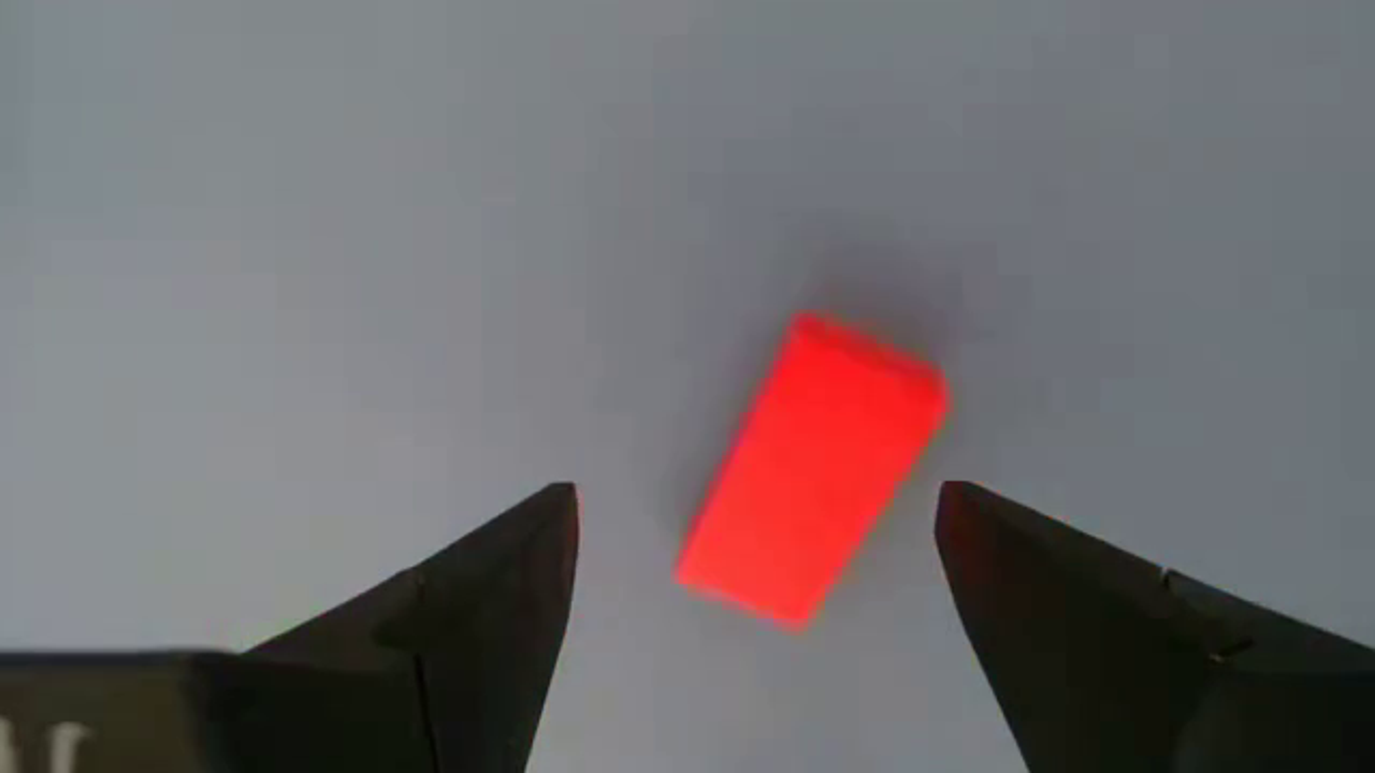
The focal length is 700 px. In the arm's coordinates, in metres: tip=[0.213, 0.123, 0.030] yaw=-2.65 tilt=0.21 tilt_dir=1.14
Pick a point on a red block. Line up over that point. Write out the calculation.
Red block: at (847, 411)
Going straight down, the gripper lands at: (769, 432)
Gap right in the picture ≈ 0.014 m
Gap up in the picture ≈ 0.005 m
Picture right, in the arm's axes = (cos(yaw), sin(yaw)) = (cos(-2.65), sin(-2.65)) = (-0.882, -0.472)
Picture up, in the arm's axes = (-sin(yaw), cos(yaw)) = (0.472, -0.882)
Move = gap right × picture right + gap up × picture up = 0.014 × (-0.882, -0.472) + 0.005 × (0.472, -0.882) = (-0.010, -0.011) m
Target = tip + move = (0.213, 0.123) + (-0.010, -0.011) = (0.203, 0.112) m
Length of the move = √((-0.010)² + (-0.011)²) = 0.015 m
Already lined up (within 0.02 m)? 0.015 < 0.02, so yes
